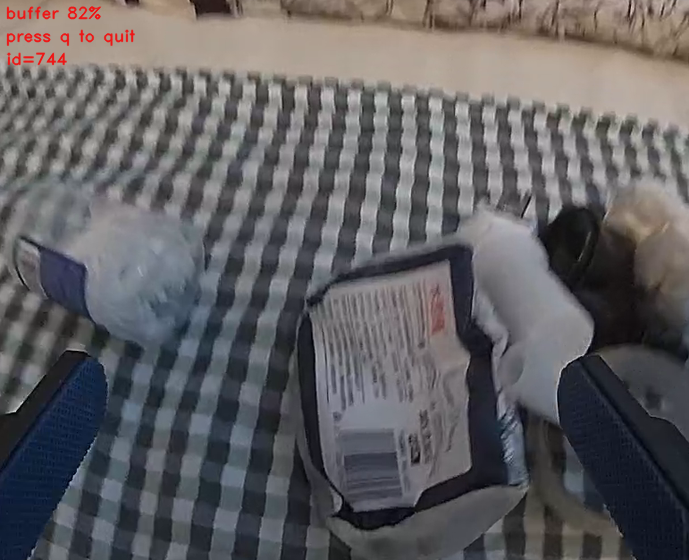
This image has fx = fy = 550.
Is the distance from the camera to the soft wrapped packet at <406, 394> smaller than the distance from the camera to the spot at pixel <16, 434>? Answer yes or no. No.
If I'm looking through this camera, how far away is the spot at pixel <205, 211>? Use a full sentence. From the viewpoint of this photo, the spot at pixel <205, 211> is 305 mm away.
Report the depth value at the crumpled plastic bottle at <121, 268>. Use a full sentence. Relative to the camera, the crumpled plastic bottle at <121, 268> sits at a depth of 230 mm.
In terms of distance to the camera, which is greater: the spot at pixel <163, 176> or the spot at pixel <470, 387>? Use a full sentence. Of the spot at pixel <163, 176> and the spot at pixel <470, 387>, the more remote from the camera is the spot at pixel <163, 176>.
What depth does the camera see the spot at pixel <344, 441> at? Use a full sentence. From the viewpoint of this photo, the spot at pixel <344, 441> is 209 mm away.
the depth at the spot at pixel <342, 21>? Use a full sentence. The camera's distance to the spot at pixel <342, 21> comes out to 434 mm.
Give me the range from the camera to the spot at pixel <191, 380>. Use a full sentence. The estimated depth of the spot at pixel <191, 380> from the camera is 246 mm.
